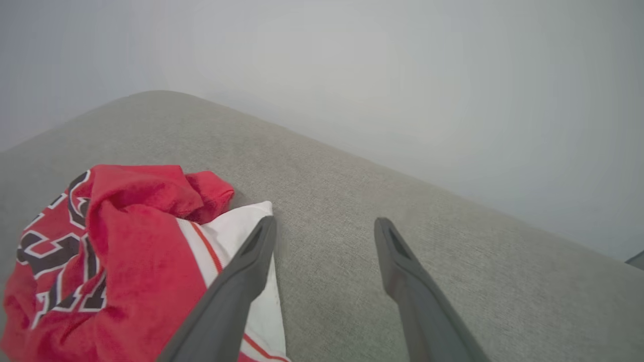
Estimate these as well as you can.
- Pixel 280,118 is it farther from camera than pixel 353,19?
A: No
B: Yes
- B
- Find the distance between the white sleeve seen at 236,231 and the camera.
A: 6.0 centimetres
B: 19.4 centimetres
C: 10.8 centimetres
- B
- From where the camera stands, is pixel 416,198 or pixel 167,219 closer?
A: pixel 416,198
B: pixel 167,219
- B
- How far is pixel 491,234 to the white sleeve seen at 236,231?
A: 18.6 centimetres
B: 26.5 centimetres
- B
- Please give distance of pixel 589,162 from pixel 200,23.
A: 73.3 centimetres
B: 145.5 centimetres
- A
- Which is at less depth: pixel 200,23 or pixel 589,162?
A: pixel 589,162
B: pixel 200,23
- A
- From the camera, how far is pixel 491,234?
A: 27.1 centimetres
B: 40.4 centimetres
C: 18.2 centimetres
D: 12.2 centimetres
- A
